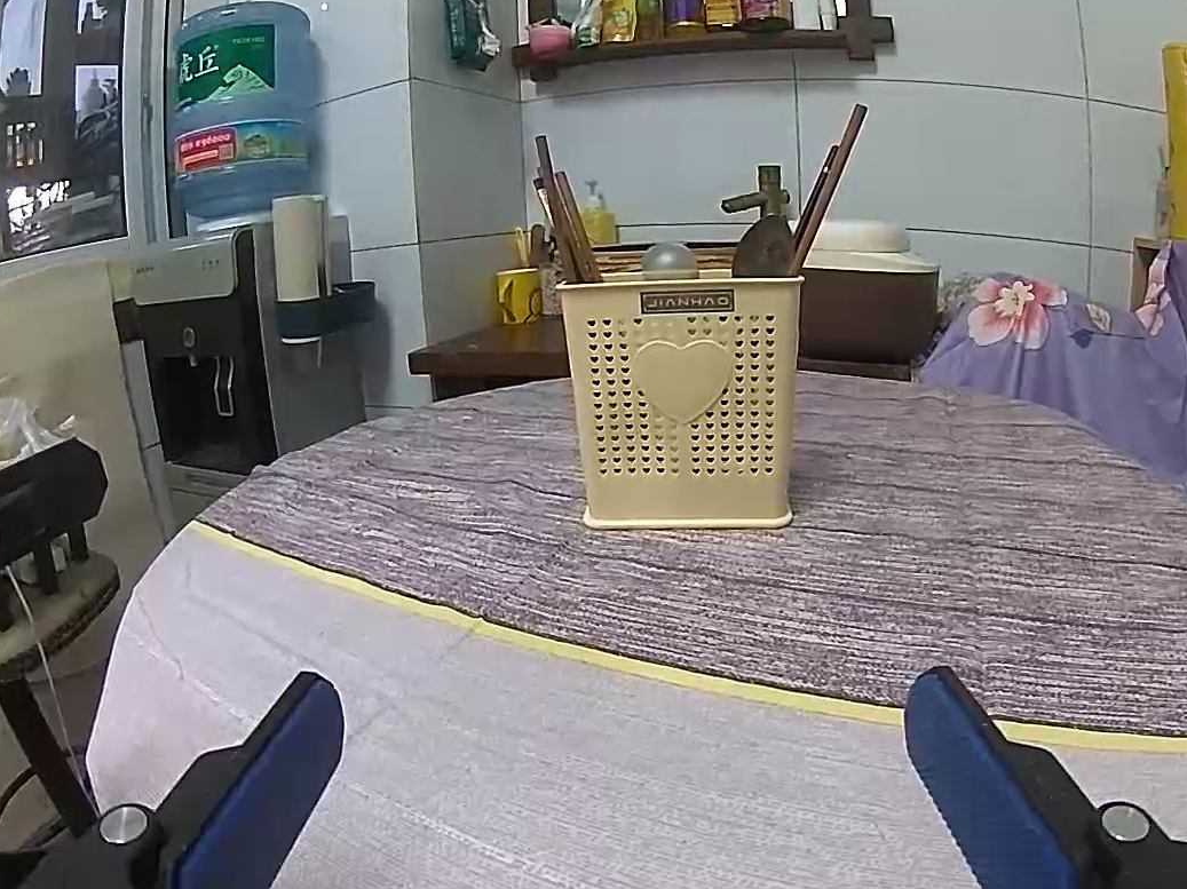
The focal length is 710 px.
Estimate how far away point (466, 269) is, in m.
1.28
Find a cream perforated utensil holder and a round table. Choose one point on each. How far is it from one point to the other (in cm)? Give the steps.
Cream perforated utensil holder: at (689, 407), depth ~ 41.3 cm
Round table: at (575, 881), depth ~ 19.7 cm
Gap in the image plane ~ 17.7 cm
Depth gap = 41.3 - 19.7 = 21.6 cm
Distance = sqrt(gap in the image plane**2 + depth gap**2) = sqrt(17.7**2 + 21.6**2) = 27.9 cm
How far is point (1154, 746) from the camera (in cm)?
21.0
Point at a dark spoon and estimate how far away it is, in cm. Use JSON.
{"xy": [760, 240], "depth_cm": 40.9}
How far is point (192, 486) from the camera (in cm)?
112.3
